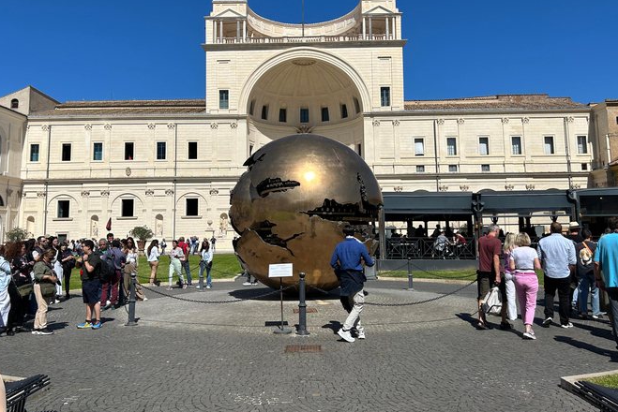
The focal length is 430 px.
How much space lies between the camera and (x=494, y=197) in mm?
23881

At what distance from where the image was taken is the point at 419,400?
15.5ft

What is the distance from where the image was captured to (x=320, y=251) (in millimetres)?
9511

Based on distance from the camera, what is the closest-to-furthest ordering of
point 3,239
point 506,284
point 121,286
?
point 506,284 < point 121,286 < point 3,239

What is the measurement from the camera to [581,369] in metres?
5.90

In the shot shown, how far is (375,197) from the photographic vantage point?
10656mm

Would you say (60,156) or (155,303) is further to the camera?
(60,156)

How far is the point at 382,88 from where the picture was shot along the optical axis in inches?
1793

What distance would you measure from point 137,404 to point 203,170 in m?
40.7

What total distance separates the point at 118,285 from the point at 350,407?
9256mm

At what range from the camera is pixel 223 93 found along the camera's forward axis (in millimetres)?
45137

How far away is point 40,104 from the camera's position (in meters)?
49.1

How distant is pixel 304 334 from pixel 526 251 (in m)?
4.40

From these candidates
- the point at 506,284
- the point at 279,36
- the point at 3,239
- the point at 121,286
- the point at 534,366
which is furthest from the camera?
the point at 279,36

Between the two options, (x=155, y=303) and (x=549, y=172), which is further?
(x=549, y=172)

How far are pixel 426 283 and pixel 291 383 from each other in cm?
1248

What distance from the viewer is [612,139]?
43.4m

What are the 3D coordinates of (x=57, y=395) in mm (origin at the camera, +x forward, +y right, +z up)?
(4849, -2909, -2196)

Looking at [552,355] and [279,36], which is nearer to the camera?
[552,355]

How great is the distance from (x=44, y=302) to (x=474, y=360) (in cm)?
806

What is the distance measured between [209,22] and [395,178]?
1034 inches

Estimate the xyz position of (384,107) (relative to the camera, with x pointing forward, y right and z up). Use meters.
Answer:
(45.28, 7.92, 10.50)

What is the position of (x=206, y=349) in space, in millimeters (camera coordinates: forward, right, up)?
(6845, -1654, -2322)
